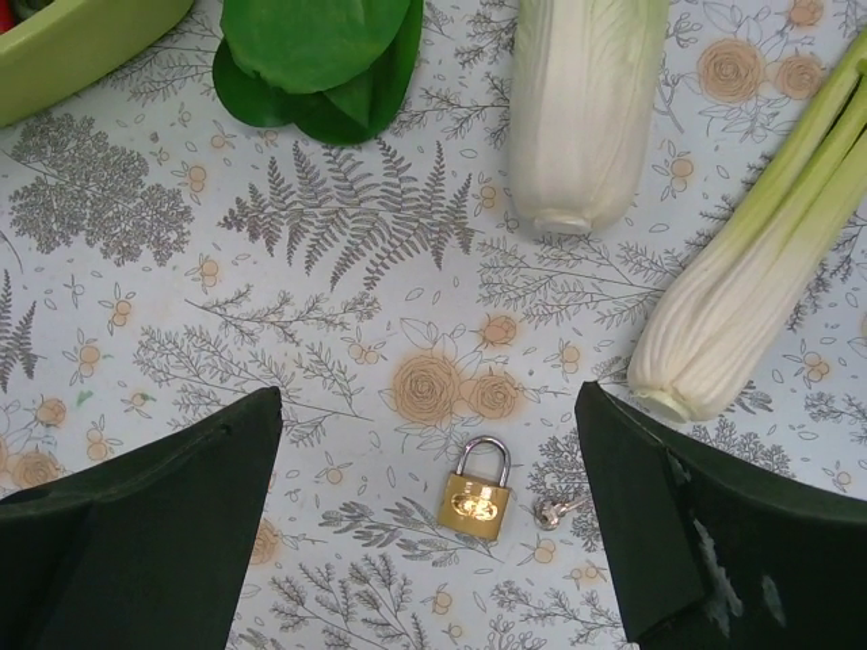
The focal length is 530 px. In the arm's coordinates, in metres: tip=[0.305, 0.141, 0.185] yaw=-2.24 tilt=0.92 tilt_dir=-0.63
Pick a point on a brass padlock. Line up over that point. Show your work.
Brass padlock: at (474, 504)
Spot straight below the gripper: (448, 376)
Gap right in the picture ≈ 0.016 m
Gap up in the picture ≈ -0.074 m
Picture right, in the arm's axes = (cos(yaw), sin(yaw)) = (cos(-2.24), sin(-2.24)) = (-0.620, -0.784)
Picture up, in the arm's axes = (-sin(yaw), cos(yaw)) = (0.784, -0.620)
Move = gap right × picture right + gap up × picture up = 0.016 × (-0.620, -0.784) + (-0.074) × (0.784, -0.620) = (-0.068, 0.033) m
Target = tip + move = (0.305, 0.141) + (-0.068, 0.033) = (0.237, 0.174) m
Distance to move = √((-0.068)² + 0.033²) = 0.076 m
Already lined up (within 0.02 m)? 0.076 ≥ 0.02, so no
